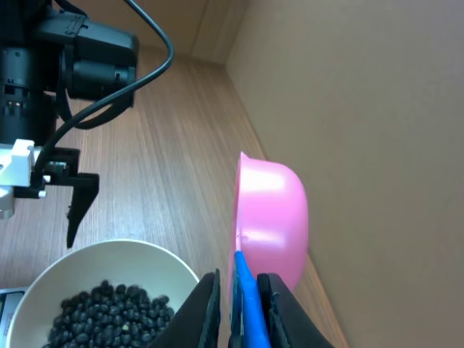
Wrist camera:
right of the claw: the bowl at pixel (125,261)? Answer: no
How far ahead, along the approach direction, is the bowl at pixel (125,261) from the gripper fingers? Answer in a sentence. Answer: Only counting the approach direction, the bowl at pixel (125,261) is forward of the fingertip plane by 20.0 cm.
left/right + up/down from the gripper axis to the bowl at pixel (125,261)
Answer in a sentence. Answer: Aligning the claw with the bowl at pixel (125,261) in the gripper's frame takes 13.2 cm to the left and 16.0 cm down.
